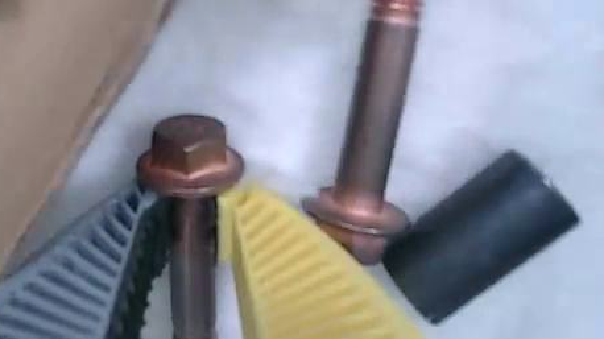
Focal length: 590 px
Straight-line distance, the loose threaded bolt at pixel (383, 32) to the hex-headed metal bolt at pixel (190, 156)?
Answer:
It's about 4.9cm.
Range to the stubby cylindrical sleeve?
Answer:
Roughly 13.3cm.
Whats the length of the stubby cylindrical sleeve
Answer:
I'd put the stubby cylindrical sleeve at 4.1cm.
